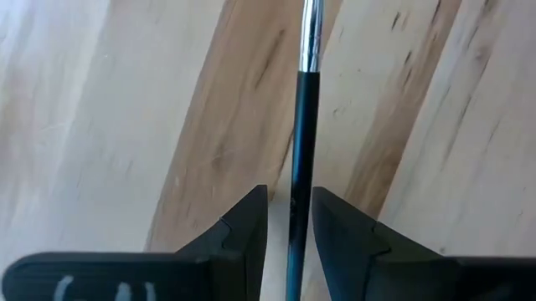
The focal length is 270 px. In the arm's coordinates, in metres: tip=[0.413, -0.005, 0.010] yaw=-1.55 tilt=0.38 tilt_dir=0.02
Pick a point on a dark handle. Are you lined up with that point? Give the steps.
Dark handle: at (299, 150)
Going straight down, the gripper lands at: (295, 200)
Offset right in the picture ≈ 0.000 m
Offset up in the picture ≈ 0.019 m
Picture right, in the arm's axes = (cos(yaw), sin(yaw)) = (cos(-1.55), sin(-1.55)) = (0.021, -1.000)
Picture up, in the arm's axes = (-sin(yaw), cos(yaw)) = (1.000, 0.021)
Move = offset right * picture right + offset up * picture up = 0.000 * (0.021, -1.000) + 0.019 * (1.000, 0.021) = (0.019, 0.000) m
Target = tip + move = (0.413, -0.005) + (0.019, 0.000) = (0.432, -0.005) m
Length of the move = sqrt(0.019^2 + 0.000^2) = 0.019 m
Lined up (within 0.02 m)? 0.019 < 0.02, so yes
